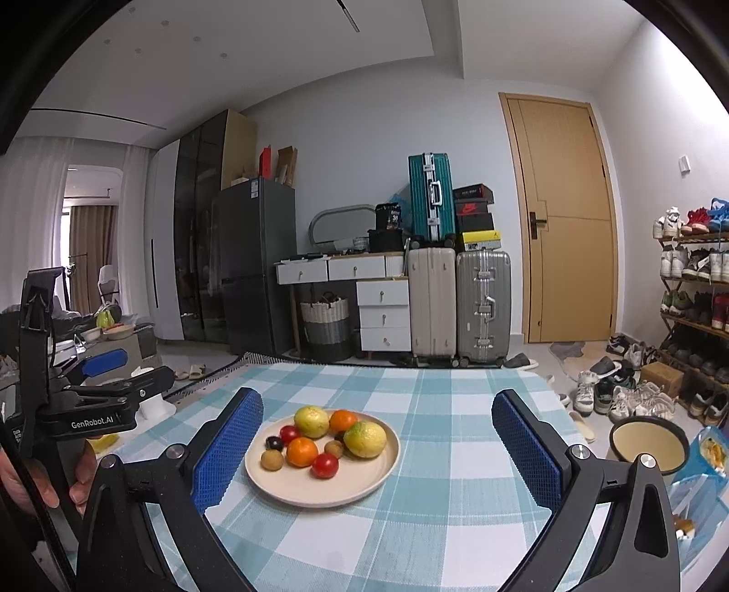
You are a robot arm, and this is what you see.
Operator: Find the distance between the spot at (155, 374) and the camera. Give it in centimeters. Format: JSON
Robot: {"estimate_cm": 16.2}
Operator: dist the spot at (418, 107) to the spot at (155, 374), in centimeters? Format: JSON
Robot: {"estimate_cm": 263.8}
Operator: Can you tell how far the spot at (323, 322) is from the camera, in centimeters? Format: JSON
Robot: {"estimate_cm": 194.3}
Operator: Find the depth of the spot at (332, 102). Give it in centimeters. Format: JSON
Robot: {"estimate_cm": 211.4}
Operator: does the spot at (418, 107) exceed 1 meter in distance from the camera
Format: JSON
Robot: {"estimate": true}
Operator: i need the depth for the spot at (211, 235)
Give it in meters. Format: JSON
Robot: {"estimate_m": 2.204}
